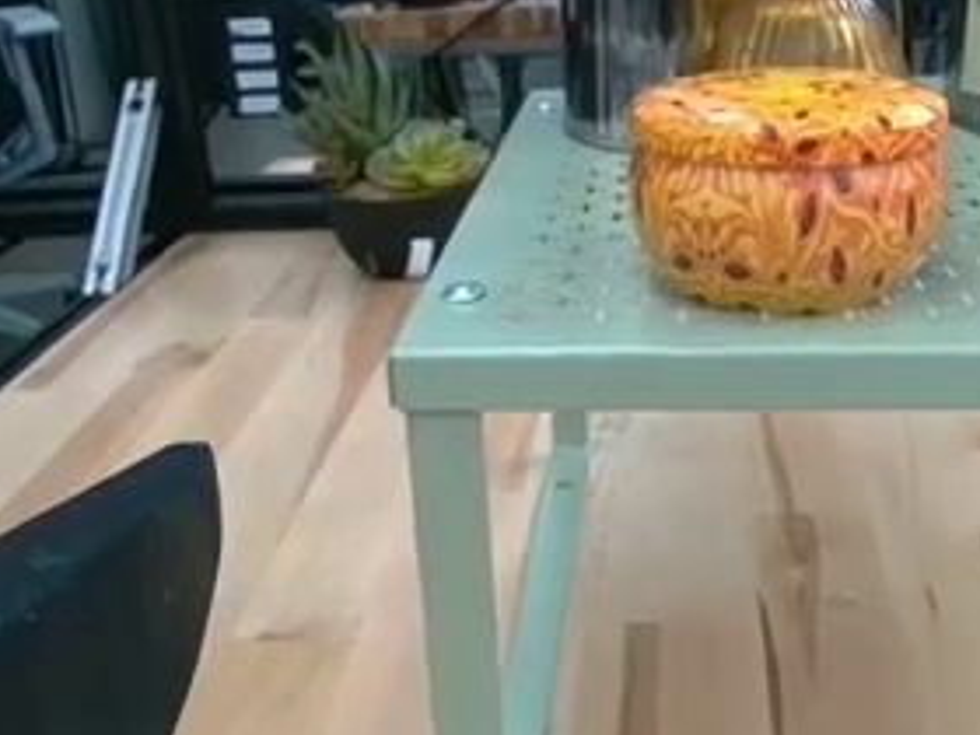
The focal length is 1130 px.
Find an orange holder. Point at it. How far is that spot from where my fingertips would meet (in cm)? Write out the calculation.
Where the fingertips would meet: pixel (678, 515), depth: about 10.9 cm
Orange holder: pixel (789, 187), depth: about 19.5 cm
Ahead = object depth - fingertip depth = 19.5 - 10.9 = 8.6 cm
Right of the fingertips: about 2.7 cm
Down from the fingertips: about -4.2 cm
Distance = sqrt(ahead^2 + right^2 + down^2) = sqrt(8.6^2 + 2.7^2 + (-4.2)^2) = 9.9 cm
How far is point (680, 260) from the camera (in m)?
0.213
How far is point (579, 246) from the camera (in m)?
0.257
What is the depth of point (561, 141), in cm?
34.5
